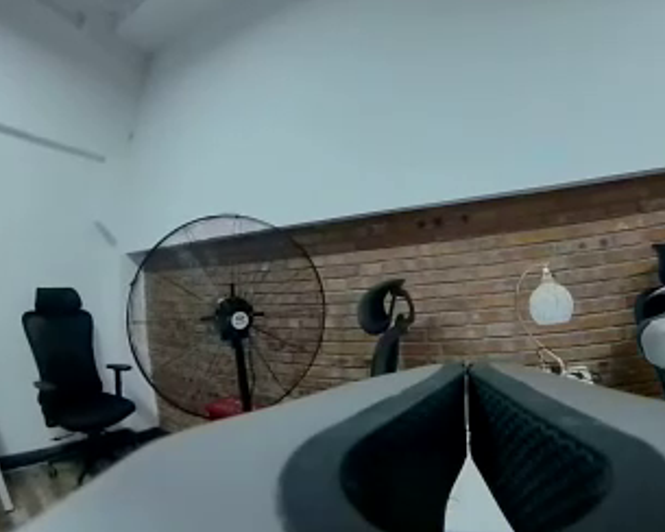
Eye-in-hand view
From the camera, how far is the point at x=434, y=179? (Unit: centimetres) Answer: 115.0 centimetres
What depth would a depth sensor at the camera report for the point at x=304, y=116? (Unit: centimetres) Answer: 153.1 centimetres
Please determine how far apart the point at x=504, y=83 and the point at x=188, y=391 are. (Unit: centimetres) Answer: 241.8 centimetres
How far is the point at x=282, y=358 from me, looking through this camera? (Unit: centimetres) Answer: 180.1 centimetres
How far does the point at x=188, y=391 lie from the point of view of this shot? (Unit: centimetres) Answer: 215.7 centimetres
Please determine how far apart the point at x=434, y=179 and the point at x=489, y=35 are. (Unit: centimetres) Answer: 64.3 centimetres
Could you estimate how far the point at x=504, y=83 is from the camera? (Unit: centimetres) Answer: 96.5 centimetres
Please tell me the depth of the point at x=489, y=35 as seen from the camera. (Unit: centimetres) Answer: 98.4 centimetres
